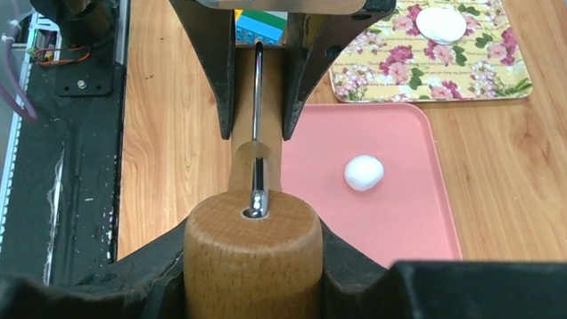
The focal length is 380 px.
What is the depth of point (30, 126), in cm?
47.1
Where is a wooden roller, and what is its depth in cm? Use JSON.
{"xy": [252, 257], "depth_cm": 8.2}
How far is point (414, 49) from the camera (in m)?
0.565
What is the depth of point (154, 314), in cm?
6.6
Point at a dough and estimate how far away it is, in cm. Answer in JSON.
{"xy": [365, 169], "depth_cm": 45.2}
